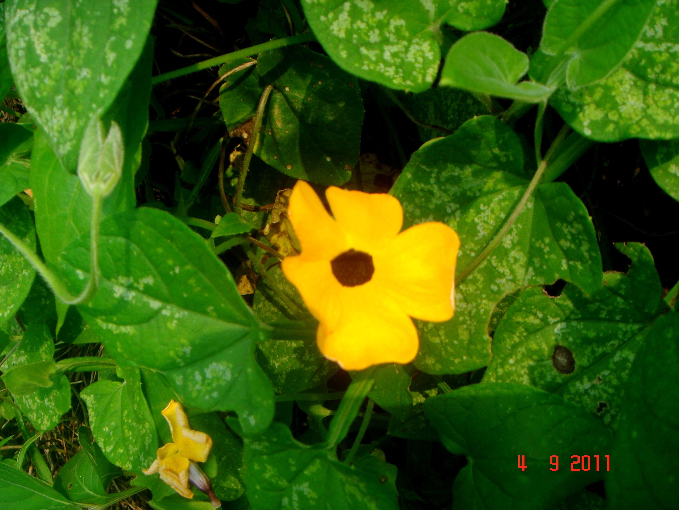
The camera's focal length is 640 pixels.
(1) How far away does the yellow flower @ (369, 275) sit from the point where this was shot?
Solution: approx. 5.8 inches
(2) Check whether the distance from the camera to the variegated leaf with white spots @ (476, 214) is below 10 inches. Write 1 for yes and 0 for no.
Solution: 1
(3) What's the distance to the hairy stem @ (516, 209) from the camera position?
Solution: approx. 6.2 inches
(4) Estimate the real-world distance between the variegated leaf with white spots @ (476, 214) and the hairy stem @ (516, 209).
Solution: approx. 0.4 inches
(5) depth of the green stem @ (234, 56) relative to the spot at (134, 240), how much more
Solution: approx. 1.1 inches
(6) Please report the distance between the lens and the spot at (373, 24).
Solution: approx. 5.8 inches
